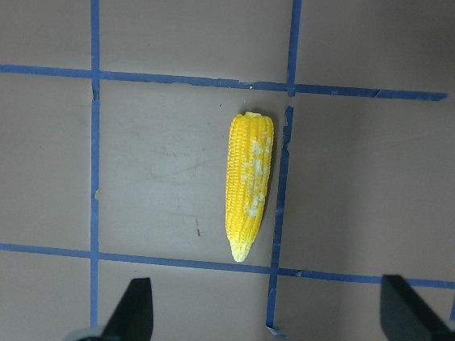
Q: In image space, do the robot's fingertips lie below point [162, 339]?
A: no
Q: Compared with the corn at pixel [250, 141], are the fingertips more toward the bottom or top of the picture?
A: bottom
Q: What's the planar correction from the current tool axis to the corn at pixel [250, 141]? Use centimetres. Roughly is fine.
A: 1 to the right / 4 up
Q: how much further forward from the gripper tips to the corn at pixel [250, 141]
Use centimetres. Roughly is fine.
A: 27
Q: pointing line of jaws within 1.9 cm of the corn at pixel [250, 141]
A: no
